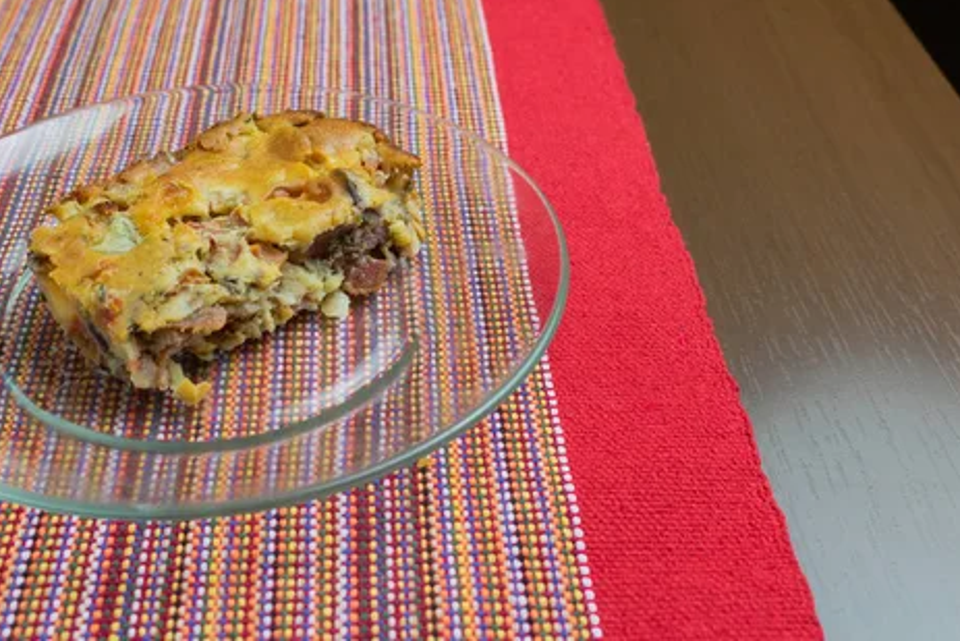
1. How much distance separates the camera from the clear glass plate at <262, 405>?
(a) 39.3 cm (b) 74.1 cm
(a)
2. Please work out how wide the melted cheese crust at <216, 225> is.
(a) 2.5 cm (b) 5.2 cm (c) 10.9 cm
(b)
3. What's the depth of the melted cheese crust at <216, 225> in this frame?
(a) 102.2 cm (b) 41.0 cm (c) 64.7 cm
(b)
